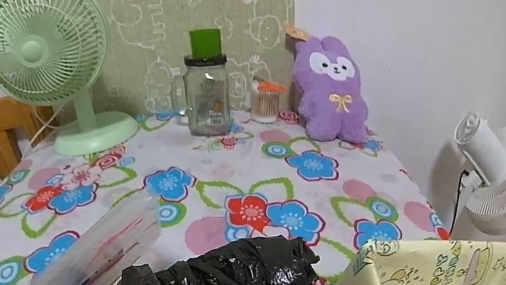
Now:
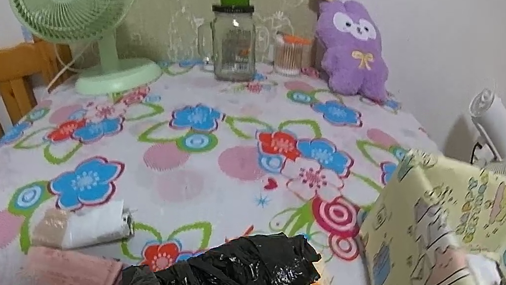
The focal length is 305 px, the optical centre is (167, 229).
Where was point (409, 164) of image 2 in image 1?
[364, 259]
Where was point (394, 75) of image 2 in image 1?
[375, 111]
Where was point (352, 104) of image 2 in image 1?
[330, 152]
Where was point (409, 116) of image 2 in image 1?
[390, 157]
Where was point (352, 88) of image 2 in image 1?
[330, 133]
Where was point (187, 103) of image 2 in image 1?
[159, 167]
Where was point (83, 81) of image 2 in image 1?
[62, 140]
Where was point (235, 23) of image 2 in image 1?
[207, 76]
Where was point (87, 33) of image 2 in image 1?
[60, 95]
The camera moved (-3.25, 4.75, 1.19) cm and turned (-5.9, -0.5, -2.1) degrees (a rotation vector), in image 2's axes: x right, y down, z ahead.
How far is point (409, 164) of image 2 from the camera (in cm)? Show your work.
In image 1: (364, 259)
Lens distortion: too large to triangulate
Depth ≈ 14.3 cm
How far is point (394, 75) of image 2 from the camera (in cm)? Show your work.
In image 1: (375, 111)
Lens distortion: too large to triangulate
Depth ≈ 48.5 cm
